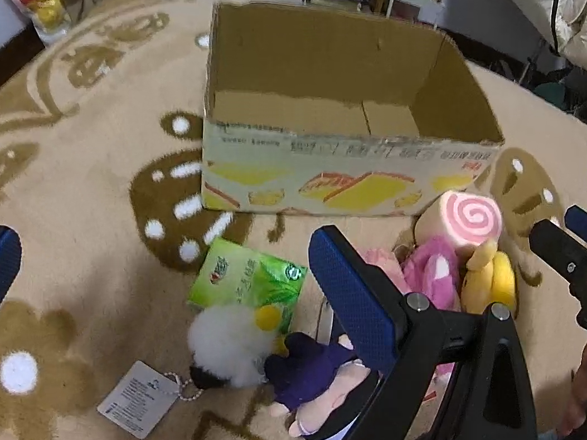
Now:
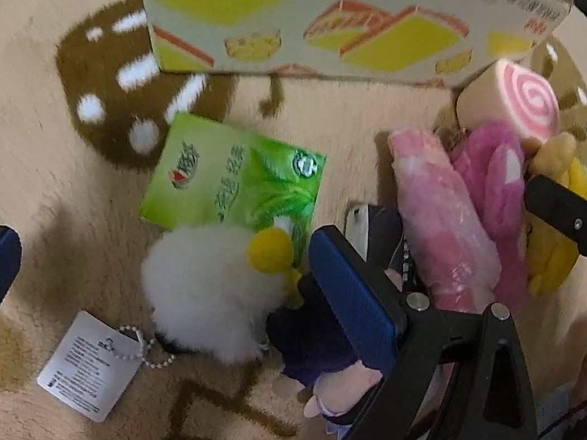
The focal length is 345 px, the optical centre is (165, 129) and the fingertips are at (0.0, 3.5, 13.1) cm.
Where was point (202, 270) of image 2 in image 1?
[226, 327]
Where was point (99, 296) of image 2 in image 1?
[151, 351]
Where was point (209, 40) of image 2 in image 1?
[238, 192]
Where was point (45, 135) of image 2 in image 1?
[119, 243]
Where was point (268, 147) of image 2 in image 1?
[271, 261]
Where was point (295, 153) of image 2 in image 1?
[287, 265]
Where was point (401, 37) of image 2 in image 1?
[364, 189]
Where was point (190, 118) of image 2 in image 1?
[223, 242]
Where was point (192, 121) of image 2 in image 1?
[224, 243]
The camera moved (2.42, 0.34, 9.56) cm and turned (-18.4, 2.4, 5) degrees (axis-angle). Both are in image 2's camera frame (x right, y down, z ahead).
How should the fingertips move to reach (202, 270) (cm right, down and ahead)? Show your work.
Match in image 1: (226, 327)
Lens distortion: too large to triangulate
Depth ≈ 10.9 cm
Right of the camera ≈ 1.3 cm
Down from the camera ≈ 4.8 cm
Offset = (right, down, depth) - fingertips = (1.3, 4.8, 10.9) - (0.0, 3.5, 13.1) = (1.3, 1.3, -2.2) cm
Would closing now pinch that exact spot? yes
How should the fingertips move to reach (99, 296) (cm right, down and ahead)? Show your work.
Match in image 1: (151, 351)
Lens distortion: too large to triangulate
Depth ≈ 15.4 cm
Right of the camera ≈ -3.2 cm
Down from the camera ≈ 8.2 cm
Offset = (right, down, depth) - fingertips = (-3.2, 8.2, 15.4) - (0.0, 3.5, 13.1) = (-3.2, 4.7, 2.3) cm
Would closing now pinch that exact spot? no
